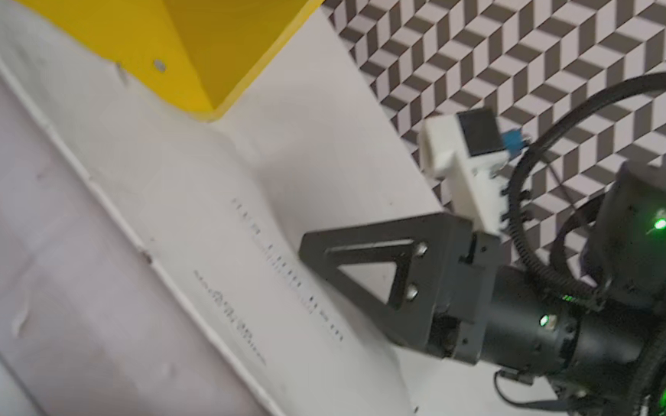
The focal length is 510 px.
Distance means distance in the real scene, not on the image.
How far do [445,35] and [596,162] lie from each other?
0.703 feet

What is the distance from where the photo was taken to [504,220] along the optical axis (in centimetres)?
29.5

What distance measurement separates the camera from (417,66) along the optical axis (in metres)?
0.636

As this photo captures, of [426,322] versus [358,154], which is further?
[358,154]

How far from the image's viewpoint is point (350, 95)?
57.2cm

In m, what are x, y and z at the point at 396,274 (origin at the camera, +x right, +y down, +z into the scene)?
(0.034, 0.032, 0.272)

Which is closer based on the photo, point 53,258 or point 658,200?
point 53,258

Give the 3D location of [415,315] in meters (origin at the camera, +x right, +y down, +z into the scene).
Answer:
(0.040, 0.049, 0.253)

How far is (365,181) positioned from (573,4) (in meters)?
0.278

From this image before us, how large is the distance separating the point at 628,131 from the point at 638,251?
0.354 meters

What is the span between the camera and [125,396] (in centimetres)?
9.5

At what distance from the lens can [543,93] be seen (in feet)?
1.869

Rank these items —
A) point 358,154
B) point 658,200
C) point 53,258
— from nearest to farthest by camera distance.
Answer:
point 53,258
point 658,200
point 358,154

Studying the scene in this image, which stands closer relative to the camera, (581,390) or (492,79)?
(581,390)

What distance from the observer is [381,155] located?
560 mm

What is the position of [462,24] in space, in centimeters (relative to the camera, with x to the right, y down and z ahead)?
(15.1, -20.1, 59.5)

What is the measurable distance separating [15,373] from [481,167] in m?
0.263

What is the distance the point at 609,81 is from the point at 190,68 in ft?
1.385

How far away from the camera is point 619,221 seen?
25.6 centimetres

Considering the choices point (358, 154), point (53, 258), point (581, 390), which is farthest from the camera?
point (358, 154)

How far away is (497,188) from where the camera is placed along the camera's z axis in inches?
11.92

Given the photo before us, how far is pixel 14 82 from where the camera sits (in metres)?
0.095

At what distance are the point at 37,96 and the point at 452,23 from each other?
0.570 m
